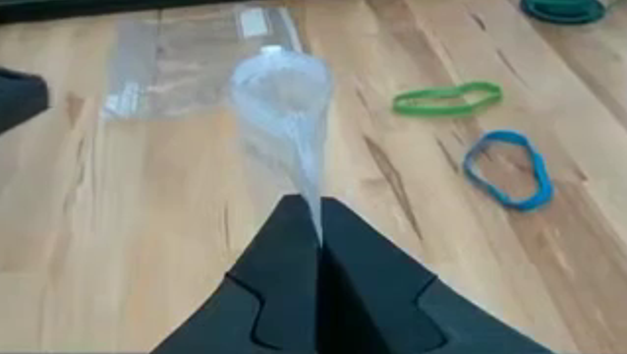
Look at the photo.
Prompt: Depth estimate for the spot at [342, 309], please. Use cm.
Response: 8.1 cm

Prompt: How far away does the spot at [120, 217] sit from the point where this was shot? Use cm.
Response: 36.7 cm

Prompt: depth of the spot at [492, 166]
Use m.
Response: 0.395 m

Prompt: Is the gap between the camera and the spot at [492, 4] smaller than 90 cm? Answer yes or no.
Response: yes

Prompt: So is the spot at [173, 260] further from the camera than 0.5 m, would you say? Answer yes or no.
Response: no

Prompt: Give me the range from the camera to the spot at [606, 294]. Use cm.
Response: 32.2 cm

